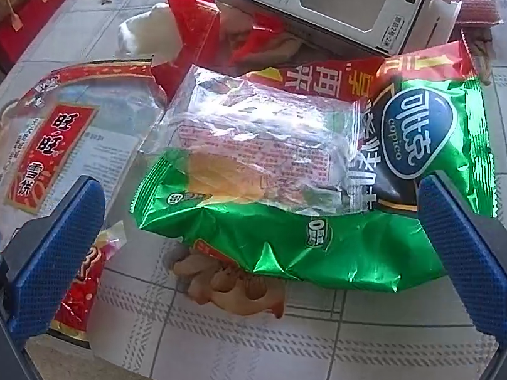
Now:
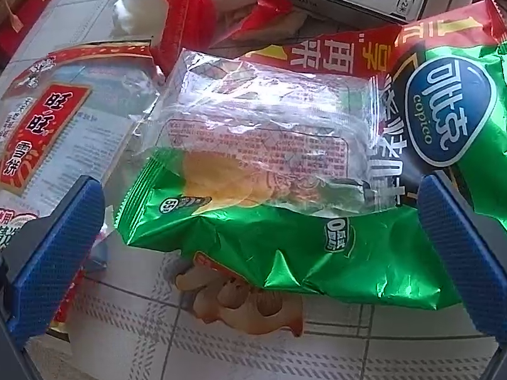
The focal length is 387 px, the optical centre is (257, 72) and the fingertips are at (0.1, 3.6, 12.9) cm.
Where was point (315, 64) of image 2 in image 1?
[307, 87]
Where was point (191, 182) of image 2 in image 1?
[194, 180]
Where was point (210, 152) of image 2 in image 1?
[215, 155]
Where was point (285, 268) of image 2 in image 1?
[271, 256]
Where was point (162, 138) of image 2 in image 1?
[173, 140]
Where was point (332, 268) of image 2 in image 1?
[312, 258]
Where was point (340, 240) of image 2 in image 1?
[319, 237]
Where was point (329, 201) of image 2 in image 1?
[311, 203]
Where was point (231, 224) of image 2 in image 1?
[229, 216]
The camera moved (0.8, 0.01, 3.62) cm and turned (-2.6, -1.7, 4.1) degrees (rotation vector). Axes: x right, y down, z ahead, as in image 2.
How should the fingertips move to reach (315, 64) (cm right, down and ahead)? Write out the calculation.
Match in image 1: (307, 87)
Lens distortion: small
Corrected for the turn = (307, 87) rotated by (2.6, 1.7, -4.1) degrees = (319, 65)
Disparity in x = 319 - 315 = 4 px, too small to triangulate
Depth by eye ≈ 24.4 cm
Right of the camera = (x - centre x) · depth / focal length = (315 - 257) · 24.4 / 387 = 3.7 cm
Down from the camera = (y - centre y) · depth / focal length = (64 - 72) · 24.4 / 387 = -0.5 cm
From the fingertips = (right, down, depth) - fingertips = (3.7, -0.5, 24.4) - (0.1, 3.6, 12.9) = (3.6, -4.1, 11.5) cm
Between the fingers? no
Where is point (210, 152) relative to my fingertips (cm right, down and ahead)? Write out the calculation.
Match in image 1: (215, 155)
Lens distortion: small
Corrected for the turn = (215, 155) rotated by (2.6, 1.7, -4.1) degrees = (232, 139)
Disparity in x = 232 - 210 = 22 px
Pixels from centre = 232 - 257 = -25 px
Depth = (focal length · move right - pixels from centre · move ahead) / disparity = (387 · 0.8 - (-25) · 3.62) / 22 = (309.6 - (-90.5)) / 22 = 400.1 / 22 = 18.2 cm
Right of the camera = (x - centre x) · depth / focal length = (210 - 257) · 18.2 / 387 = -2.2 cm
Down from the camera = (y - centre y) · depth / focal length = (152 - 72) · 18.2 / 387 = 3.8 cm
From the fingertips = (right, down, depth) - fingertips = (-2.2, 3.8, 18.2) - (0.1, 3.6, 12.9) = (-2.3, 0.2, 5.3) cm
Between the fingers? no
